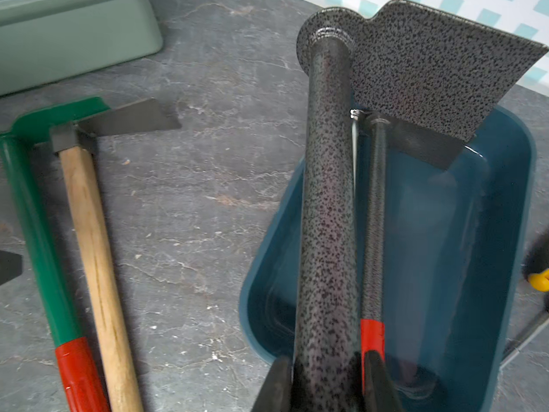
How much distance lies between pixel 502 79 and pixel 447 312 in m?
0.265

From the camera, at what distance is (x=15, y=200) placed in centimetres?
36.2

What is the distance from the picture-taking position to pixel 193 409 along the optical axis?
12.20 inches

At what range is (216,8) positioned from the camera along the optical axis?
0.478 meters

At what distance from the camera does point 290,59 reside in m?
0.447

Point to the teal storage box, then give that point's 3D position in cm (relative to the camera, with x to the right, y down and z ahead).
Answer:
[494,243], at (26.2, 4.1, 30.7)

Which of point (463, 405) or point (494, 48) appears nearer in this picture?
point (494, 48)

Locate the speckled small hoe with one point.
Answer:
[326, 216]

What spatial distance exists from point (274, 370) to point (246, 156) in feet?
1.121

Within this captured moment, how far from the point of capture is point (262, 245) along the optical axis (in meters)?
0.284

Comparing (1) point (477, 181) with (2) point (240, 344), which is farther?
(1) point (477, 181)

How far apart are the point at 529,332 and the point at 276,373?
1.342 ft

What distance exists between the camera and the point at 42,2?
0.336 meters

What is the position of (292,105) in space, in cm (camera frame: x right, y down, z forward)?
(2.9, -13.3, 42.3)

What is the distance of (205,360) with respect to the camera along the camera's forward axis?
324mm

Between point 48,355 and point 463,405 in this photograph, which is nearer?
point 463,405

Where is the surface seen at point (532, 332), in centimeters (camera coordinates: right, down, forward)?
(31.7, 14.5, 30.6)

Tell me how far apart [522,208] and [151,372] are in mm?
436

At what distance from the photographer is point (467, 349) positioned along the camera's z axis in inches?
11.08
